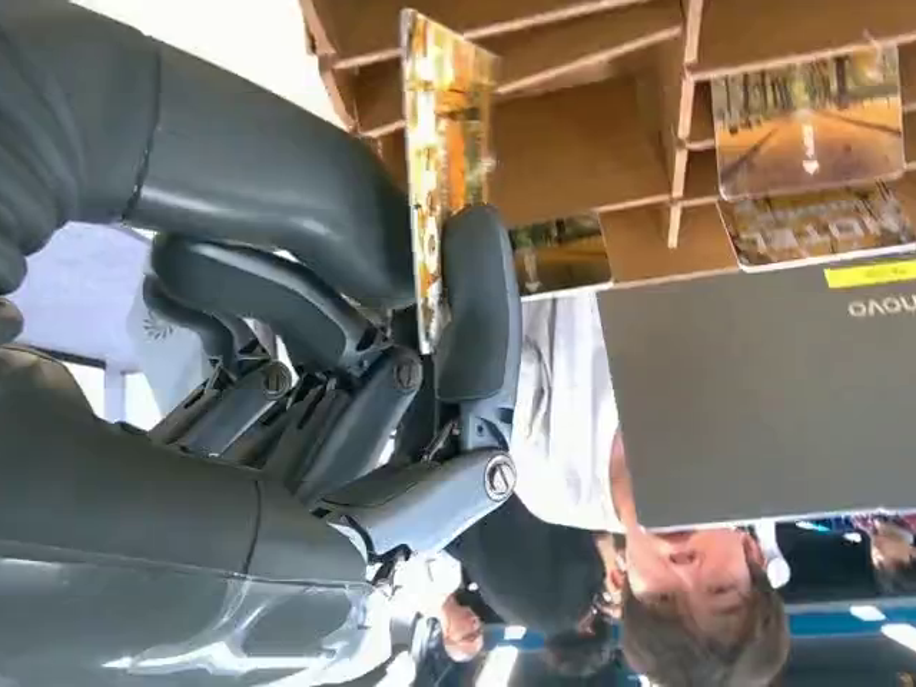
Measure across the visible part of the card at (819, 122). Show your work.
Actual size ≈ 5.6 cm
Opposite edges: (715, 137), (901, 111)
Size in the image = √((901 − 715)² + (137 − 111)²) = 188 px
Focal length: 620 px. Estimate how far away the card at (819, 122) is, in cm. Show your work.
Depth = focal length × actual size / size in the image = 620 × 5.6 / 188 = 18.5 cm
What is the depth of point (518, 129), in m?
0.243
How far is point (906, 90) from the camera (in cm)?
19.4
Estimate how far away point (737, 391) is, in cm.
35.6
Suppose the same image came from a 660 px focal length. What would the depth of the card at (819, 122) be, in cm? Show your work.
Depth = focal length × actual size / size in the image = 660 × 5.6 / 188 = 19.7 cm
